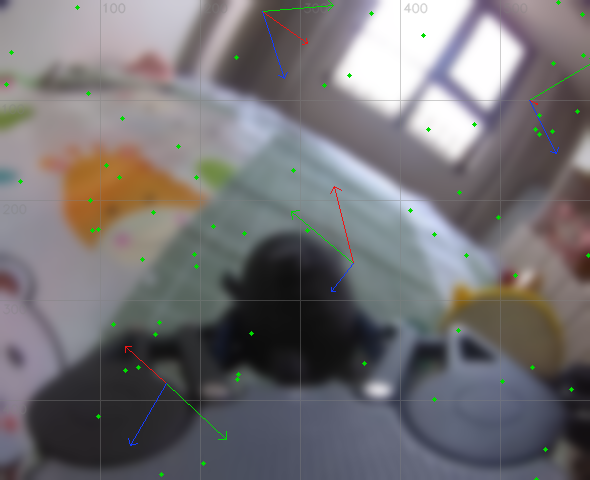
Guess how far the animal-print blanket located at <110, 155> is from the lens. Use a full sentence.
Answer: From the viewpoint of this photo, the animal-print blanket located at <110, 155> is 35.9cm away.
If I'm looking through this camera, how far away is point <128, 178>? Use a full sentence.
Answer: The depth of point <128, 178> is 34.5cm.
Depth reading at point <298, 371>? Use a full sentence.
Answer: Point <298, 371> lies at roughly 9.4cm from the camera.
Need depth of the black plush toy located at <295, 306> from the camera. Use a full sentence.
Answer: The estimated depth of the black plush toy located at <295, 306> from the camera is 10.6cm.
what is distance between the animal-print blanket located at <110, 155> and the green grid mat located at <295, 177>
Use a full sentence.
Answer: In the real scene, the animal-print blanket located at <110, 155> and the green grid mat located at <295, 177> are separated by 42.7cm, point to point.
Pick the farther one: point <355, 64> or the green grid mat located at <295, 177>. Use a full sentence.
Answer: Seen from the camera, of point <355, 64> and the green grid mat located at <295, 177> the further one is point <355, 64>.
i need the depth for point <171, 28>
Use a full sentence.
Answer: Point <171, 28> sits 84.6cm from the camera.
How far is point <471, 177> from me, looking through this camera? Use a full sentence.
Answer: The image puts point <471, 177> at a depth of 196.9cm.
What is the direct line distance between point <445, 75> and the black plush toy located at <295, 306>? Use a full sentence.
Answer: The estimated distance from the black plush toy located at <295, 306> to point <445, 75> is 237.4cm.
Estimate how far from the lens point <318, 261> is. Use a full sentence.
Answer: In this image, the depth of point <318, 261> is roughly 11.7cm.
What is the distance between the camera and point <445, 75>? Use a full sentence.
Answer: From the viewpoint of this photo, point <445, 75> is 164.8cm away.
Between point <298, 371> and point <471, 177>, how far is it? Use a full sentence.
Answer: The distance from point <471, 177> to point <298, 371> is 247.9cm.
